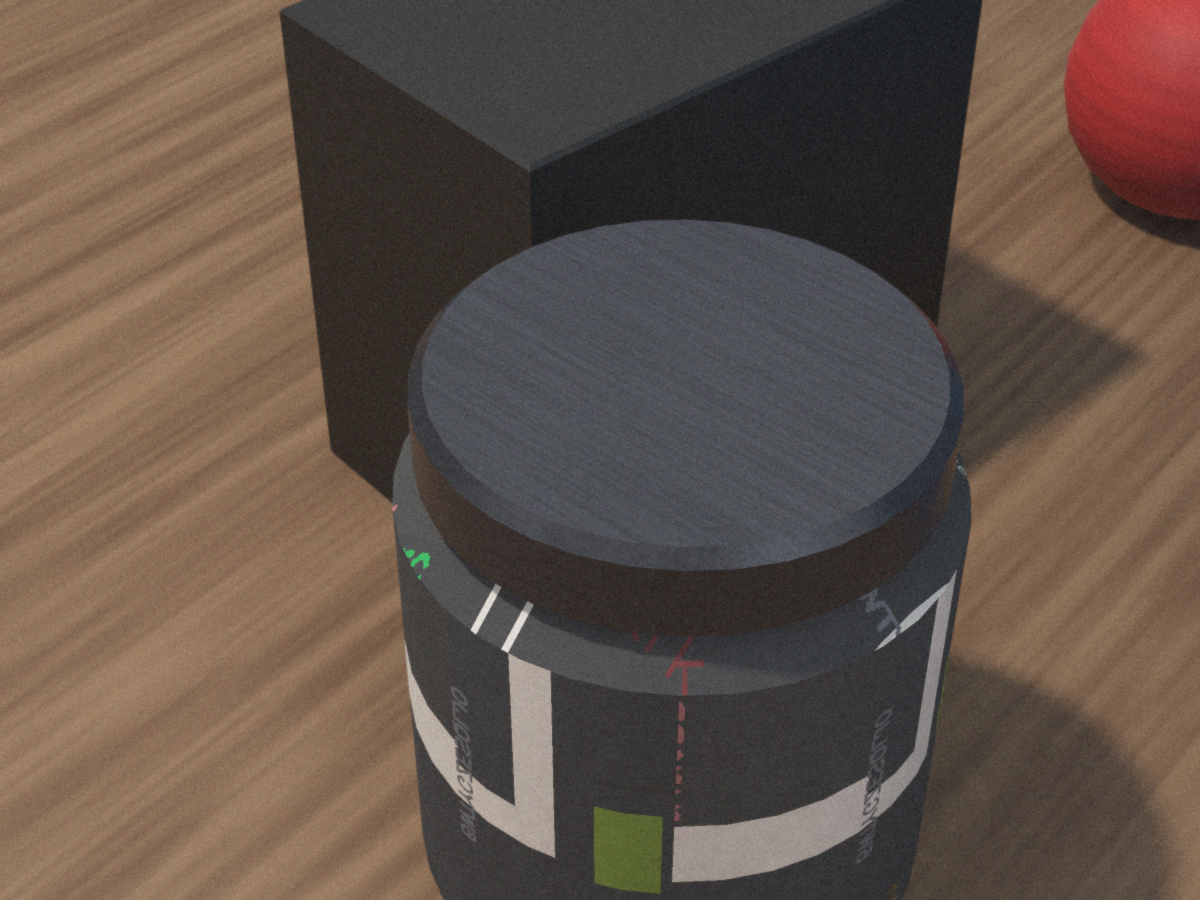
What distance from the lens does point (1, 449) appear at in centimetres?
38.9

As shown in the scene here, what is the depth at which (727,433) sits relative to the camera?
24.4 cm

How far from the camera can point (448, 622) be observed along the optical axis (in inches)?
9.85

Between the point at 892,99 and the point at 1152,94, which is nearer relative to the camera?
the point at 892,99

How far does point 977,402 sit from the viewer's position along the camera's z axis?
0.40 meters

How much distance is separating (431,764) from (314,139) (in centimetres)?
11.6

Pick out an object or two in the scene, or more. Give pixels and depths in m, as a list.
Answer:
- jar (678, 570): 0.229 m

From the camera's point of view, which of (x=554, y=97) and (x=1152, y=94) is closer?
(x=554, y=97)

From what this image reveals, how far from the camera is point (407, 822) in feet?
1.04

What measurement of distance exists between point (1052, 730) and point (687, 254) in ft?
0.38

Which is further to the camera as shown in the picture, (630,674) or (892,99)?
(892,99)

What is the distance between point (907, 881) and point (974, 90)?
257 mm

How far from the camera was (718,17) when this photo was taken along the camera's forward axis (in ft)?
1.06

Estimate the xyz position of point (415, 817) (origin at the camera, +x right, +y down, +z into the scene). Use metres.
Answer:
(-0.030, 0.060, 0.319)

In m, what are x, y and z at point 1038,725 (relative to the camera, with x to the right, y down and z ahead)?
(0.075, 0.047, 0.334)

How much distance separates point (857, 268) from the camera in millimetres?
272

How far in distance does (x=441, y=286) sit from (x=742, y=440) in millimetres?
95

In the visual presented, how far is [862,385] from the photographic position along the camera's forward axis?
252 mm
